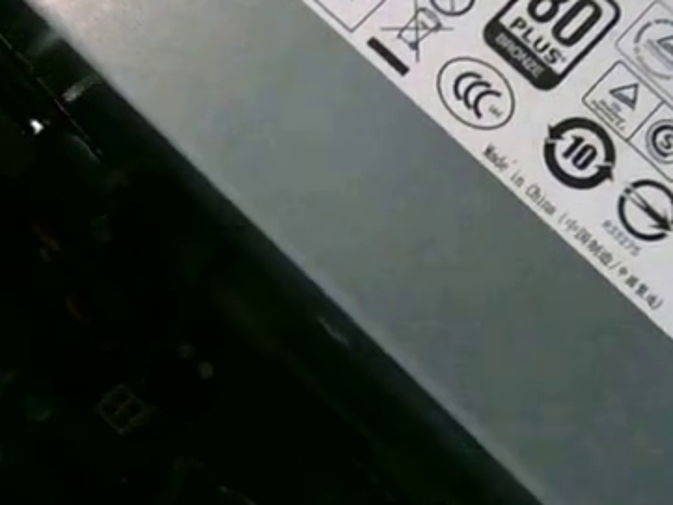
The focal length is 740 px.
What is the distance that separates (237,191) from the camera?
6.8cm

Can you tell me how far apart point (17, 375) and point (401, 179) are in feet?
0.553

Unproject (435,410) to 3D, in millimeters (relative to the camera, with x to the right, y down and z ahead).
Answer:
(9, 15, 69)

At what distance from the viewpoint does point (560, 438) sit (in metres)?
0.064

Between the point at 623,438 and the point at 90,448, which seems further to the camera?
the point at 90,448

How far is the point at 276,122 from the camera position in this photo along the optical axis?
6.9 cm

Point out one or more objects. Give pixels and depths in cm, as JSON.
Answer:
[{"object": "grey power supply", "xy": [470, 217], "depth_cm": 6.8}]

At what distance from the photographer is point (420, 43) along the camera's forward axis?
0.233 feet

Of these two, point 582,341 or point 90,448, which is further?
point 90,448

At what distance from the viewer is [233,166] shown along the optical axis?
68mm

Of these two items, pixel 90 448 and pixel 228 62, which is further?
pixel 90 448

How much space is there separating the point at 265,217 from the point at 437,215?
0.051 feet

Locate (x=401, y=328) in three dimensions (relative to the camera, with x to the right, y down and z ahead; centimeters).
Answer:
(0.6, 0.7, 6.6)

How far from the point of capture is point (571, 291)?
6.6cm

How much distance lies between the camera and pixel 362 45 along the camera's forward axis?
71mm

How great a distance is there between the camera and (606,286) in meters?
0.067

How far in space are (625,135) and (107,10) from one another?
5.0 centimetres

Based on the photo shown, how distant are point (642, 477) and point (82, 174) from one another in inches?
7.37
